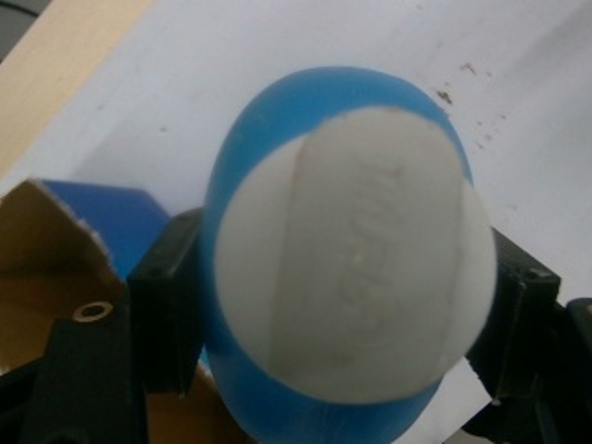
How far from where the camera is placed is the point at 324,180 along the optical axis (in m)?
0.062

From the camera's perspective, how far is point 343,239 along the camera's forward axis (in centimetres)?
6.4

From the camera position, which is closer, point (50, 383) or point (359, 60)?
point (50, 383)

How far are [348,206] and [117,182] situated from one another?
15.08 inches

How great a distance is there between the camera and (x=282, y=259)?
0.214 ft

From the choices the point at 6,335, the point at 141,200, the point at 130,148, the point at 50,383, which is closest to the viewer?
the point at 50,383

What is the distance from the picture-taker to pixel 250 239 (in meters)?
0.066

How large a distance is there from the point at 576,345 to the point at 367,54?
35.2 centimetres

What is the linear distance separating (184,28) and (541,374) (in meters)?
0.403

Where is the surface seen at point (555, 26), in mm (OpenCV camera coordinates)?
(232, -174, 364)

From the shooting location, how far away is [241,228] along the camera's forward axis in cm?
6.6

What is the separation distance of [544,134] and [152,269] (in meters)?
0.398

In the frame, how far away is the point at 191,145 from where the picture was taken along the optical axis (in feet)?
1.275

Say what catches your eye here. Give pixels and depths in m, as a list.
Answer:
- box (30,278): 0.312 m

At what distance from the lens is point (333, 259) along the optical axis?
6.5 cm

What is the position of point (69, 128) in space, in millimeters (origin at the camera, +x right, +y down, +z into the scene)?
(-227, -94, 394)

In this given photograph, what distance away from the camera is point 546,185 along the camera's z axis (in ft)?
1.225

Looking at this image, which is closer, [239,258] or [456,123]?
[239,258]
